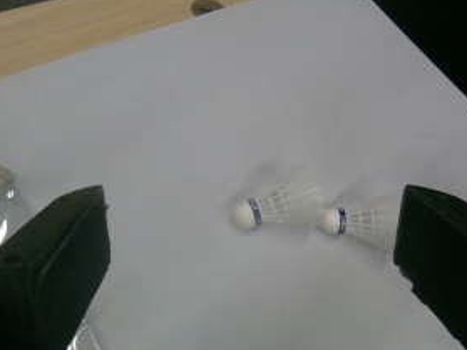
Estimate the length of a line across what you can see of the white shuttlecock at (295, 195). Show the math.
Real size: about 6.4 cm
Edges: (250, 197), (321, 194)
Size in pixels = sqrt((321 - 250)^2 + (197 - 194)^2) = 71 px
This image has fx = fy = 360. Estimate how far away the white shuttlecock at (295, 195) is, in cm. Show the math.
Distance from the camera = focal length * real size / size in pixels = 360 * 6.4 / 71 = 32.5 cm
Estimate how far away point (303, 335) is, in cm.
32.6
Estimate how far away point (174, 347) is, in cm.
29.5
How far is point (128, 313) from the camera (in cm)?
29.6
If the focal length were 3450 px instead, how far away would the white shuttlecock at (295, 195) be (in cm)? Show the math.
Distance from the camera = focal length * real size / size in pixels = 3450 * 6.4 / 71 = 311.0 cm
